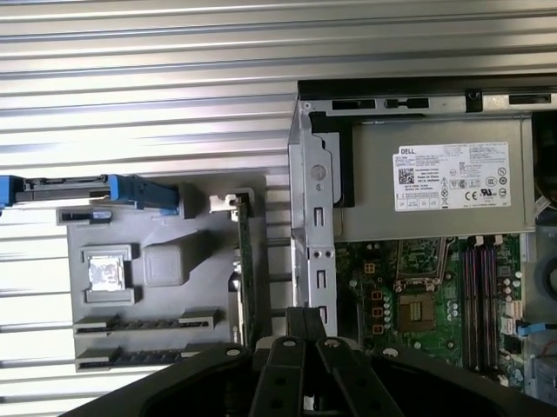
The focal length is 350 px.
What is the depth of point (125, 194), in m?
0.22
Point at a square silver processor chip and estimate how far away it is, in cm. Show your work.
Location: (105, 268)
Endpoints: (89, 273), (124, 273)
Size in the image = 124 - 89 = 35 px
Actual size: about 3.7 cm
Depth = focal length * actual size / size in the image = 350 * 3.7 / 35 = 37.0 cm
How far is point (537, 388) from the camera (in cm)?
38.1
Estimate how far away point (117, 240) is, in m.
0.37
